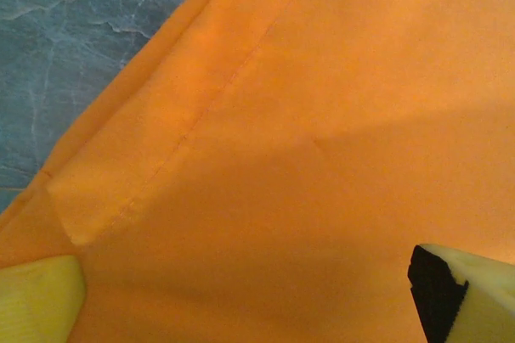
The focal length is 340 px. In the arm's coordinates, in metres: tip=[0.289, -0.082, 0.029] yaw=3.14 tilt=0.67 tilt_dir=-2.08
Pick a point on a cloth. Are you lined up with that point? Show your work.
Cloth: at (312, 126)
Where the gripper would land if lowered straight down: (221, 250)
Offset right in the image ≈ 0.036 m
Offset up in the image ≈ 0.044 m
Image right, in the arm's axes = (cos(yaw), sin(yaw)) = (cos(3.14), sin(3.14)) = (-1.000, 0.002)
Image up, in the arm's axes = (-sin(yaw), cos(yaw)) = (-0.002, -1.000)
Move = offset right × image right + offset up × image up = 0.036 × (-1.000, 0.002) + 0.044 × (-0.002, -1.000) = (-0.036, -0.044) m
Goal = tip + move = (0.289, -0.082) + (-0.036, -0.044) = (0.253, -0.126) m
Length of the move = √((-0.036)² + (-0.044)²) = 0.057 m
Lined up (within 0.02 m)? 0.057 ≥ 0.02, so no
